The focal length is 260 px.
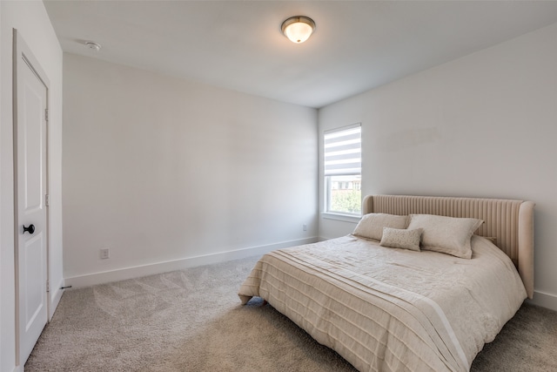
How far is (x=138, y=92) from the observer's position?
3215mm

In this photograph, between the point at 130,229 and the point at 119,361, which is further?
the point at 130,229

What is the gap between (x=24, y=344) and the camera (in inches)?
64.4

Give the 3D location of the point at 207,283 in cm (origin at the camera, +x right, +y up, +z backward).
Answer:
(-84, -115, -302)

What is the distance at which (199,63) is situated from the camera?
10.0 feet

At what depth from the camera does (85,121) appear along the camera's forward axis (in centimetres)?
291

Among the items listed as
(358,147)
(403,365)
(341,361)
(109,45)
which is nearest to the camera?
(403,365)

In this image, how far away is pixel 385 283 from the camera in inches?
68.2

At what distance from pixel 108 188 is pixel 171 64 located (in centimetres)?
167

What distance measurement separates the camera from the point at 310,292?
74.8 inches

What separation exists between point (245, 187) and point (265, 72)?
171 cm

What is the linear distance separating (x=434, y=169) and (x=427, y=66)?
4.15 ft

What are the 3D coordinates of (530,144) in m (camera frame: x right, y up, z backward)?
(2.44, 0.41, -2.48)

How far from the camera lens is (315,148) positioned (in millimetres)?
4840

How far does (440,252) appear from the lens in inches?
96.3

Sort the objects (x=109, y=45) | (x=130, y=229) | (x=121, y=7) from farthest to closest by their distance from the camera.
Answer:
(x=130, y=229) > (x=109, y=45) > (x=121, y=7)

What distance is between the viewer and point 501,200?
254cm

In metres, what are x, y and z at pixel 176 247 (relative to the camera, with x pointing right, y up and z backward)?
(-1.39, -0.84, -3.48)

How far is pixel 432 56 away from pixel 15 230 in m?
3.96

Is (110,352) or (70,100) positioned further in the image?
(70,100)

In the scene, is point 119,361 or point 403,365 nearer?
point 403,365

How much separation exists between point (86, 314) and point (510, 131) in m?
4.44

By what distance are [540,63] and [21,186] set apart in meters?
4.34
